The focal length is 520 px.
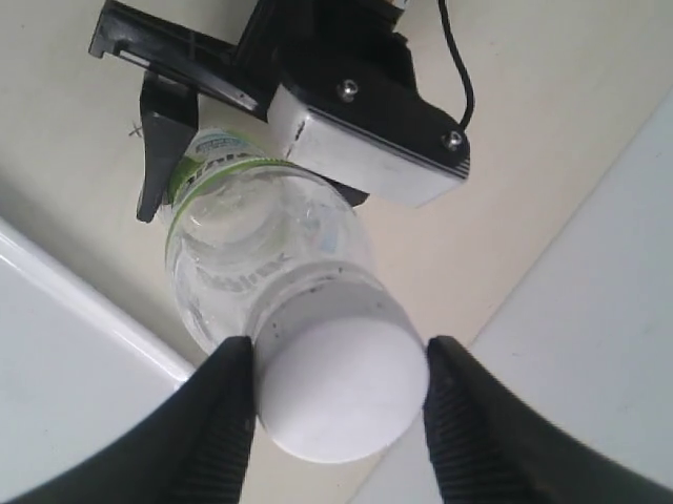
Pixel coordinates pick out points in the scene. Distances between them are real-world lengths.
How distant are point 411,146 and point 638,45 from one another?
45.5cm

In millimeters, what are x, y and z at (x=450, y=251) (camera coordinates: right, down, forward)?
(103, 17, 459)

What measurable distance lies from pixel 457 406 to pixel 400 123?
0.10 meters

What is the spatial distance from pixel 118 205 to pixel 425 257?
0.828ft

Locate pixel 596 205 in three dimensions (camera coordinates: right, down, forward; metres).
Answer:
(0.269, -0.028, 0.536)

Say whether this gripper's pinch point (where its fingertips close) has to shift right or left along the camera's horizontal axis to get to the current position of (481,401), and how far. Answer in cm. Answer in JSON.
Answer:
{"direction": "right", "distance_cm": 2.3}

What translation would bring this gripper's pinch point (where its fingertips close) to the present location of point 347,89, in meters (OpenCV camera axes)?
(0.002, -0.076, 0.035)

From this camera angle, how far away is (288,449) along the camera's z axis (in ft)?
0.24

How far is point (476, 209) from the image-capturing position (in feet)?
1.51

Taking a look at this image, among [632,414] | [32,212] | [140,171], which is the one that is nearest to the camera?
[32,212]

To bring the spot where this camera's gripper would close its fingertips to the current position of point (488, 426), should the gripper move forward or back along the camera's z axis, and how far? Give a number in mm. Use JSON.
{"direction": "back", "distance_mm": 39}

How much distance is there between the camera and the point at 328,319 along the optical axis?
0.328 ft

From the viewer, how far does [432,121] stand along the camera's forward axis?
0.17 m

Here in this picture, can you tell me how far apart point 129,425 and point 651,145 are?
0.54m

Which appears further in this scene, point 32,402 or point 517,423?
point 32,402

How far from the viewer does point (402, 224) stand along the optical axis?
0.42 meters

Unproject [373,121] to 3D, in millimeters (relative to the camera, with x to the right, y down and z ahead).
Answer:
(12, -34, 158)

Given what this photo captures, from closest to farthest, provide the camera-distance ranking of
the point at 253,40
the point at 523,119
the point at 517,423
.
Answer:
the point at 517,423 → the point at 253,40 → the point at 523,119

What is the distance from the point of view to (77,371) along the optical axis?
311mm

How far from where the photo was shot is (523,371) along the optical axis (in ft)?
1.57

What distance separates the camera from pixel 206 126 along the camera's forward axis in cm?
30.6

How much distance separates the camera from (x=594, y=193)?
54.4 cm

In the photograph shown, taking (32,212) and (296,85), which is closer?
(296,85)

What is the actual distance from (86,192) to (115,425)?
0.15 metres

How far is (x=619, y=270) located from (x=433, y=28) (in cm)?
28.4

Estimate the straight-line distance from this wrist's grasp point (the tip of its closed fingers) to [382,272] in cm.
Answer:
30.5
